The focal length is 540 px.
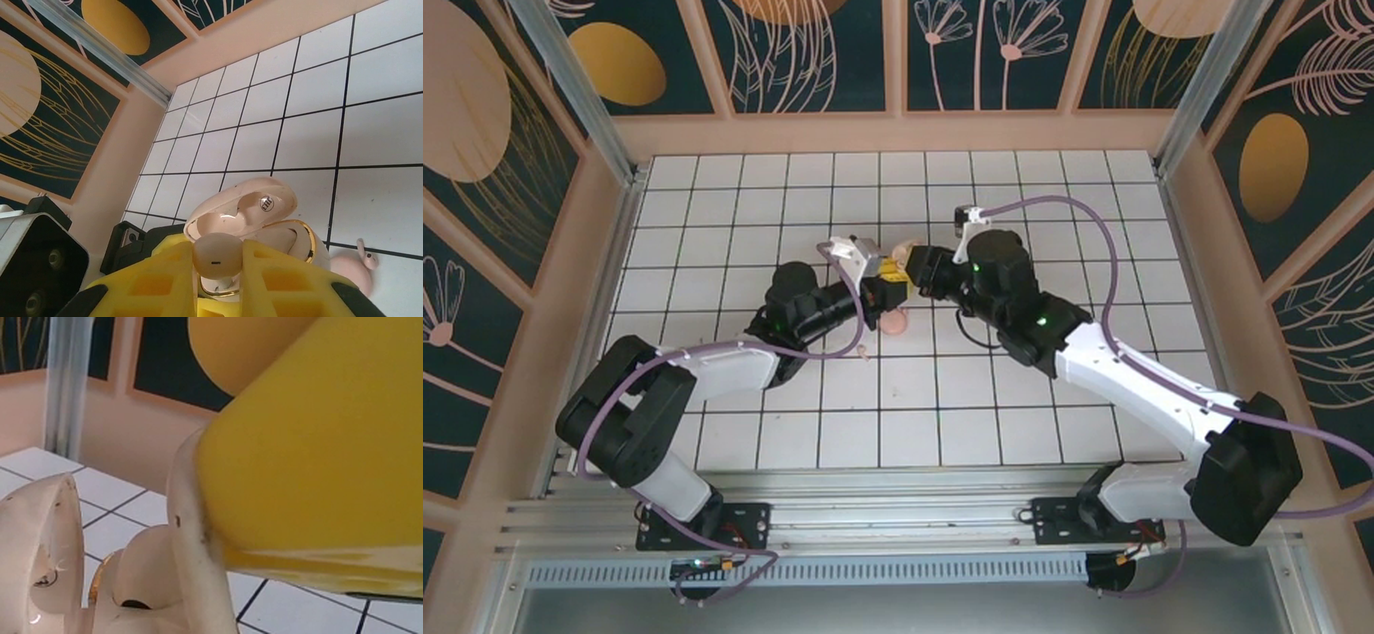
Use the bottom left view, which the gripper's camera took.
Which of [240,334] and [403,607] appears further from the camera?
[240,334]

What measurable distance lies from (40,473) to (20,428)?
0.091 m

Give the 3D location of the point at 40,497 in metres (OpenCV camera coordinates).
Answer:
(-0.025, 0.003, 0.077)

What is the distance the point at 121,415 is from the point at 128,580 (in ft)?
2.344

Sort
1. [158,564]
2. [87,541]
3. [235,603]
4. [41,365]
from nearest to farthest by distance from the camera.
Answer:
[158,564] → [235,603] → [87,541] → [41,365]

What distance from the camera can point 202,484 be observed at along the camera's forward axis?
6.5cm

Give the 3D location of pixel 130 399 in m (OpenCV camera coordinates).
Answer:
(-0.115, -0.108, 0.767)

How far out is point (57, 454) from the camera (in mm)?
808

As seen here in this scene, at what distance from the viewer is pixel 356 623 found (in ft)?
1.711

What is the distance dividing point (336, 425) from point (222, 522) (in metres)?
0.017

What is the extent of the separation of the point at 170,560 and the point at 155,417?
2.254 ft

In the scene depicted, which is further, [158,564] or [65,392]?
[65,392]

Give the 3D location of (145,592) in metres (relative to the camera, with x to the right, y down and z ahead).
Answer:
(-0.010, 0.018, 0.080)

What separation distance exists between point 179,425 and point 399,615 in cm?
36.9

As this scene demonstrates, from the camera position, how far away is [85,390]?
2.586ft

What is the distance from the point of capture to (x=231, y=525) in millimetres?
63

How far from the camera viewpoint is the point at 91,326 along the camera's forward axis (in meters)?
0.759

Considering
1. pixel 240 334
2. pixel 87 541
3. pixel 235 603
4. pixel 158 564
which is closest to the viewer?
pixel 158 564

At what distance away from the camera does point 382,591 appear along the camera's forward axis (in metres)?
0.093

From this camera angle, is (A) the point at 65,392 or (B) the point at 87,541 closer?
(B) the point at 87,541

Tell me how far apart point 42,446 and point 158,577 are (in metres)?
0.762

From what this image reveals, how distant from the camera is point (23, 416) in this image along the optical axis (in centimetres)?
74.1

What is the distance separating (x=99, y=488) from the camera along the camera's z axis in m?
0.684
